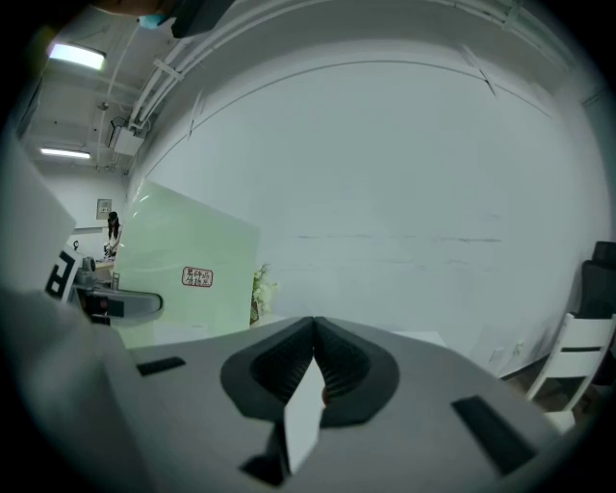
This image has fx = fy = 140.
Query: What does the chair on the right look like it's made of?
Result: Possibly white-painted wood or plastic.
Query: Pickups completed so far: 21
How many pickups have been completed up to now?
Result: 21 pickups.
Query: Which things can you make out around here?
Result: I can see a pale green panel with a red-framed label, some leafy greenery, a white chair, ceiling lights, a person with long dark hair and a black-and-white marker.
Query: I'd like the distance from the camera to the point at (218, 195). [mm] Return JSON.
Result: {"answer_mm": 864}
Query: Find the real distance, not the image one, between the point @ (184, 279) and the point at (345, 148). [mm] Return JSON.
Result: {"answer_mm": 741}
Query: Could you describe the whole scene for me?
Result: This is a wide fisheye view of an indoor room with a large, pale wall filling most of the background. A gripper with dark, ridged fingers reaches in from the bottom, with a light green panel to the left and a white chair to the right. Further back on the left, a person is near some cluttered items under bright ceiling lights.
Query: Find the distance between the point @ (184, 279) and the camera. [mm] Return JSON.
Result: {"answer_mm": 185}
